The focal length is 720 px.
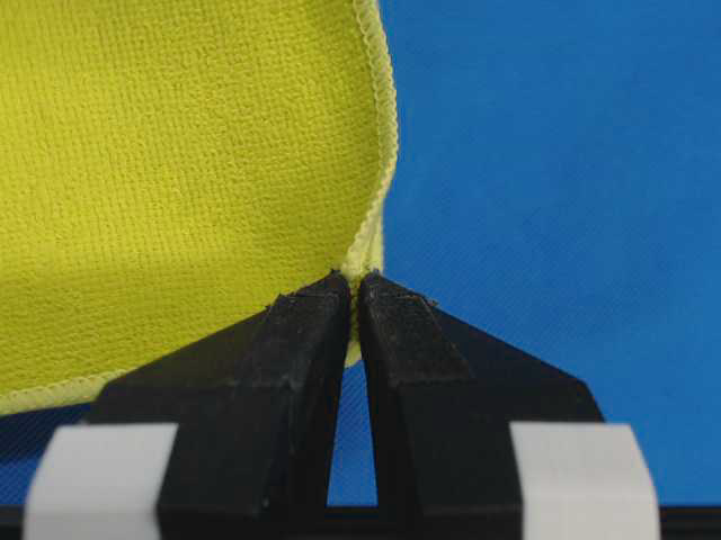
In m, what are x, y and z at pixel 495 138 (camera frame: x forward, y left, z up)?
(0.213, -0.044, 0.038)

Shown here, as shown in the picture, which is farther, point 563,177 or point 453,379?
point 563,177

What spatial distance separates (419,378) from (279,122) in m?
0.10

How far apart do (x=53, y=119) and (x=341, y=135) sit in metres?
0.07

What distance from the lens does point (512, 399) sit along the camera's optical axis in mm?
88

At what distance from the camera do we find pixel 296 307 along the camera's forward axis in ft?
0.43

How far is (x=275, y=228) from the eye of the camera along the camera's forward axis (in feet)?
0.59

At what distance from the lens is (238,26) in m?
0.18

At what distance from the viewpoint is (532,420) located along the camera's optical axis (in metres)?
0.08

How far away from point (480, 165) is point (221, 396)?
0.14m

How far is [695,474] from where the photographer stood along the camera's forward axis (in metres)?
0.22

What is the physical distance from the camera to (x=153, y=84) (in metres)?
0.18

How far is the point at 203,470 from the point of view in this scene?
7.3cm

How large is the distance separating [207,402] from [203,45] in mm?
121

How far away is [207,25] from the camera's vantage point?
0.589 feet

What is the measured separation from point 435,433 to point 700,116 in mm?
186

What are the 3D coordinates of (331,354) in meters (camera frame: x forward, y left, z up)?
(0.126, 0.003, -0.016)

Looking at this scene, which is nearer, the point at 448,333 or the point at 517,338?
the point at 448,333

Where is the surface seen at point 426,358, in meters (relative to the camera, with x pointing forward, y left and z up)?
(0.104, -0.011, -0.013)

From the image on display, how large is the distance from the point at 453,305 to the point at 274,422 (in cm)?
13.2
